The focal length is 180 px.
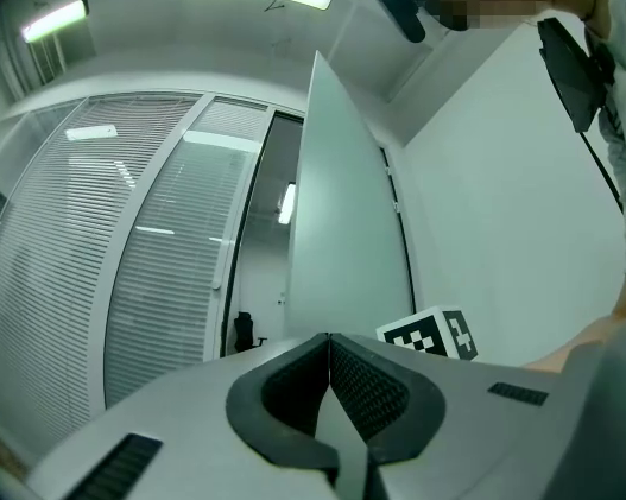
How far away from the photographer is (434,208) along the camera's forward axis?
1.007 metres

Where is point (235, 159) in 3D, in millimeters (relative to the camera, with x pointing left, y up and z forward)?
(385, 442, 801)

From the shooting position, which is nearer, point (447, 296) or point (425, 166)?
point (447, 296)

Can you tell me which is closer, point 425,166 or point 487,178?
point 487,178

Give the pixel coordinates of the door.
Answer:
[346,220]

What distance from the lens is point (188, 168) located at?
701 mm

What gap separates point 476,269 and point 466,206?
14.27 inches

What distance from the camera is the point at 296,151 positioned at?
0.961 metres

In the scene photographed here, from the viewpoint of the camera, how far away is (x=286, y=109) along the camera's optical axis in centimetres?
107.6

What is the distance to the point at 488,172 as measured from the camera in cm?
66.0

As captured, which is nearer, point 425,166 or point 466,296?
point 466,296

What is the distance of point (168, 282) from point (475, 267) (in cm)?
131.9

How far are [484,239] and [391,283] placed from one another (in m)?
0.541

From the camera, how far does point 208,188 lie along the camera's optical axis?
0.701m

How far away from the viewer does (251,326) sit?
22.78 inches

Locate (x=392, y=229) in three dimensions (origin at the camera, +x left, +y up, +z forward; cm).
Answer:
(-43.6, 11.2, 92.3)

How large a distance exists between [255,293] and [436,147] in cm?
147.2

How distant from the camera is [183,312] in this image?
511 mm
